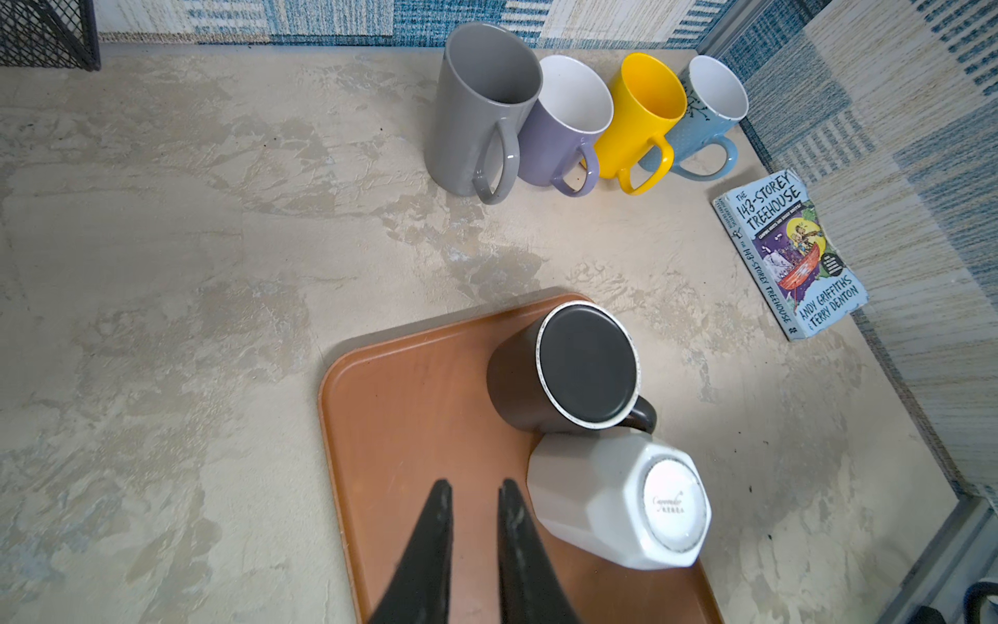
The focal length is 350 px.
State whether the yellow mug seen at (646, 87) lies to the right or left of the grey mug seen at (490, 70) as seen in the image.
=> right
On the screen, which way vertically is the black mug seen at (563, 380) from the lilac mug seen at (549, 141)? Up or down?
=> down
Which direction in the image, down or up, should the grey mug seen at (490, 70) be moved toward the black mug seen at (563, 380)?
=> down
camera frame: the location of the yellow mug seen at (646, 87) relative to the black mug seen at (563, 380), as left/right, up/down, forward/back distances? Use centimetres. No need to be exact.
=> right 13 centimeters, up 27 centimeters, forward 16 centimeters
